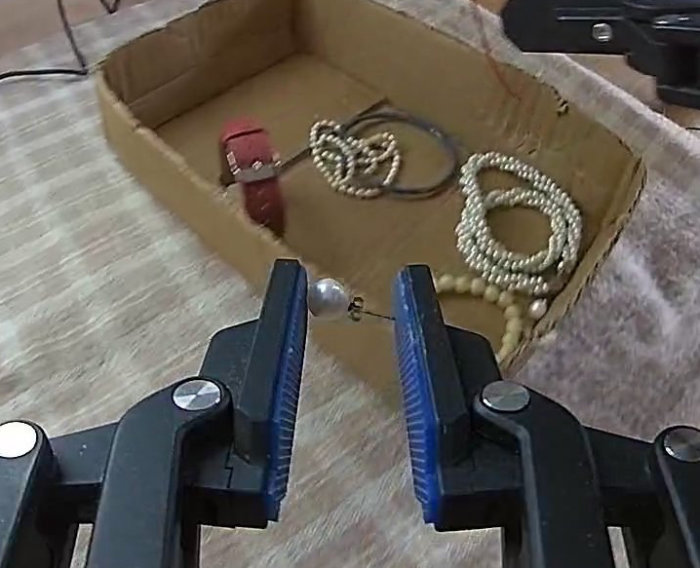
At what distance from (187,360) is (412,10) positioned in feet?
1.099

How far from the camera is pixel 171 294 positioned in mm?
279

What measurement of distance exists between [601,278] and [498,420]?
25.0 cm

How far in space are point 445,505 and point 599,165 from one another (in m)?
0.267

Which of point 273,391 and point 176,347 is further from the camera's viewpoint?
point 176,347

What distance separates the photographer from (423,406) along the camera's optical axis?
8.4 centimetres

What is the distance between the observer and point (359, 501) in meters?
0.232

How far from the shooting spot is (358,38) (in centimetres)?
35.8

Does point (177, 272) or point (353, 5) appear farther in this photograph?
point (353, 5)

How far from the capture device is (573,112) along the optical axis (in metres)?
0.292

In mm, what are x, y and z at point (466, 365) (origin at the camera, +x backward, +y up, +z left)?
(-94, -13, -18)

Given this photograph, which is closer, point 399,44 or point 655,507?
point 655,507

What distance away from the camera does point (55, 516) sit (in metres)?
0.069

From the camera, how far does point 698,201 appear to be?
33.9 cm

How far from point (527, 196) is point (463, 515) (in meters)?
0.265

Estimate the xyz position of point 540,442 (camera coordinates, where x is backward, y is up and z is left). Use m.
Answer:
(-0.075, -0.022, -0.024)

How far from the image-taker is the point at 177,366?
25.8cm
